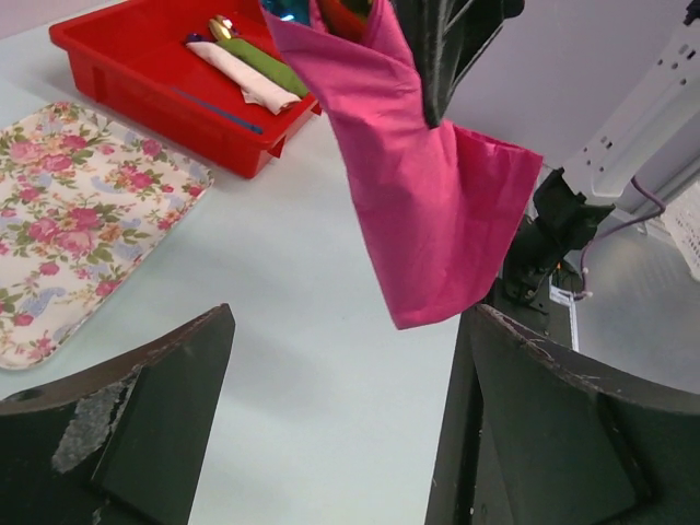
Question: Estimate the distance from the camera to the spot at column 615, row 321. Answer in centimetres. Answer in JSON.
Answer: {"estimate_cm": 63}

Question: Give me the depth of the spot at column 242, row 23. Answer in centimetres. Answer in JSON.
Answer: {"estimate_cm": 80}

Question: Calculate the distance from the spot at column 242, row 23 to the spot at column 615, row 321. Answer in centimetres. Answer in JSON.
Answer: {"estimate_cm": 82}

Question: Checking: how far is the spot at column 489, row 231 from the spot at column 544, row 257 in centimetres? Answer in JSON.
Answer: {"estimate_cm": 44}

Question: I need to know if the spot at column 307, row 278 is closer than 100 cm to the camera. Answer in JSON.
Answer: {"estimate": true}

Question: what depth is the spot at column 608, row 141 at
Answer in centimetres. Answer in JSON.
Answer: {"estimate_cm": 48}

Question: Tell me how far into the scene the spot at column 544, row 257 sits, measured from the camera. Answer in centimetres. Answer in JSON.
Answer: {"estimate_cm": 59}

Question: Less than 100 cm between the lens and the spot at column 154, row 71? Answer in JSON.
Answer: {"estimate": true}

